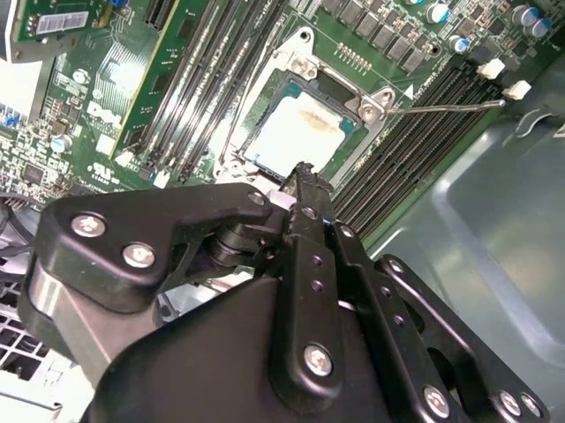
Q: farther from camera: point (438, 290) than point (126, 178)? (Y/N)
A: N
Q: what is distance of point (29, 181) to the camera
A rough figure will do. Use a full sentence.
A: The z-distance from the camera to point (29, 181) is 23cm.
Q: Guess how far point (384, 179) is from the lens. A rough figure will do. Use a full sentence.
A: The distance between the lens and point (384, 179) is 22cm.
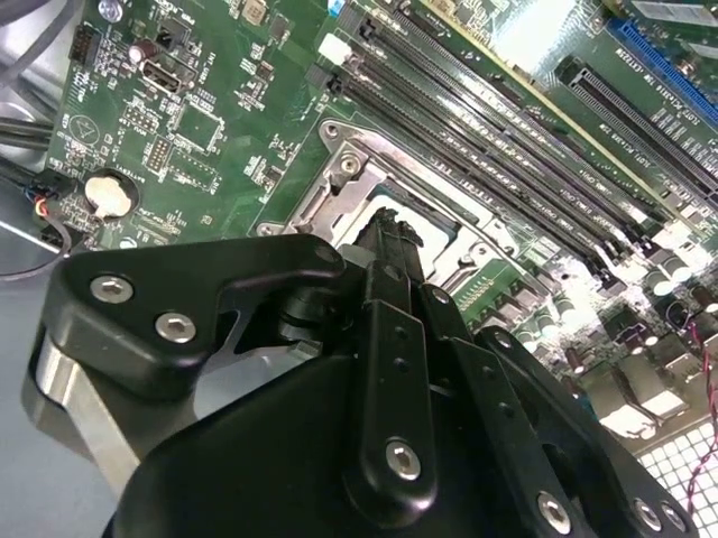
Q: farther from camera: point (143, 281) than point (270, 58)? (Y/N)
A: N
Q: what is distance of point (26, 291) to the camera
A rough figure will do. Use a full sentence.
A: The z-distance from the camera to point (26, 291) is 19cm.
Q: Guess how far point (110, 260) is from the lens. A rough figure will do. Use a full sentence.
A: The distance between the lens and point (110, 260) is 8cm.
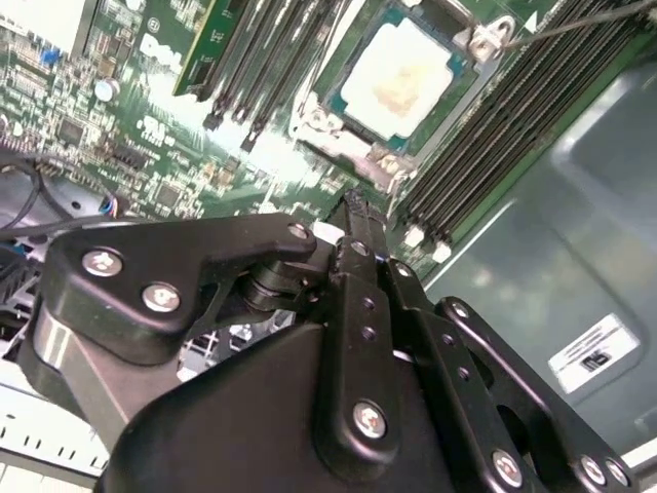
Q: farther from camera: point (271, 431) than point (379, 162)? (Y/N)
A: N
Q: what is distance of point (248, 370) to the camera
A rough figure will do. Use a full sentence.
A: The z-distance from the camera to point (248, 370) is 7cm.
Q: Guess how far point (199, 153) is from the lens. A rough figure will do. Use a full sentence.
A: The distance between the lens and point (199, 153) is 22cm.
